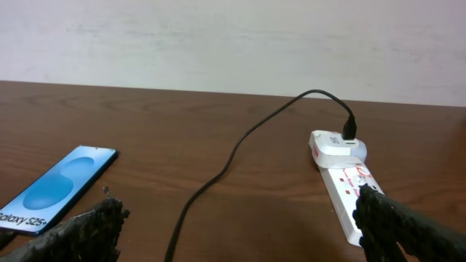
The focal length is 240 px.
For alignment with the phone, the direction of travel is left.
Projected onto the approach axis, the distance from the fingertips to the phone comes to 138 millimeters.
